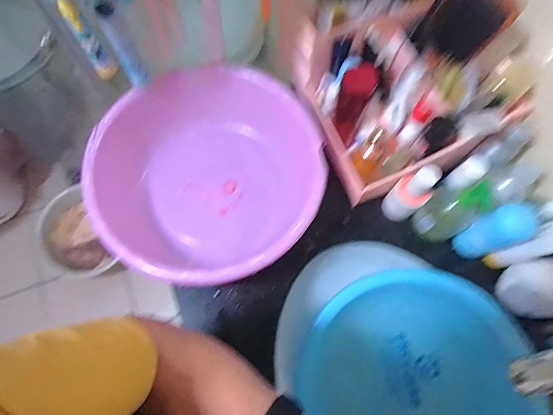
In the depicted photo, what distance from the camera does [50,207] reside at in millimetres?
1391

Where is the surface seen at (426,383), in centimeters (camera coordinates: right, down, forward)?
(25.0, 29.3, 58.0)

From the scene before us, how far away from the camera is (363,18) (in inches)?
19.65

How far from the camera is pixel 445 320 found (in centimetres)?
57.1

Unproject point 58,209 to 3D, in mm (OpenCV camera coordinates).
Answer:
(-866, 8, 1382)

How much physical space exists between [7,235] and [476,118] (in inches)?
68.33

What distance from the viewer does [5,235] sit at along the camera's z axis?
1.46 m

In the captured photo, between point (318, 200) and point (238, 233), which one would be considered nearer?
point (318, 200)

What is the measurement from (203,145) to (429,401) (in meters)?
0.57

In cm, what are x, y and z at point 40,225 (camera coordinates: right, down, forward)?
(-97.1, 7.5, 143.6)

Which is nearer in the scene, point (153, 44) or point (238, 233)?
point (153, 44)

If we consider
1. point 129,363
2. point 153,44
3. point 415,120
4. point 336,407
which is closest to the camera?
point 129,363

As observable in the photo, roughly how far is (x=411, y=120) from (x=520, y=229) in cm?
20.6

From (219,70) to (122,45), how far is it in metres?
0.16

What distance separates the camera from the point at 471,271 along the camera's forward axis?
0.56m

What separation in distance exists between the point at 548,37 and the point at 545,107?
8.5cm

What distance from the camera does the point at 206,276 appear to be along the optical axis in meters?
0.45

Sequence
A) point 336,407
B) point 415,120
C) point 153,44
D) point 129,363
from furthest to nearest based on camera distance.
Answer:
1. point 336,407
2. point 415,120
3. point 153,44
4. point 129,363

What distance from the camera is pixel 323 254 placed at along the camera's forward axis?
0.58 m

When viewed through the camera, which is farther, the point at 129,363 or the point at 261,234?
the point at 261,234

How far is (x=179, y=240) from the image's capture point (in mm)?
569

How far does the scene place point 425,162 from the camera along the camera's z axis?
1.642 ft

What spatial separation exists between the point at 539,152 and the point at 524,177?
51 millimetres
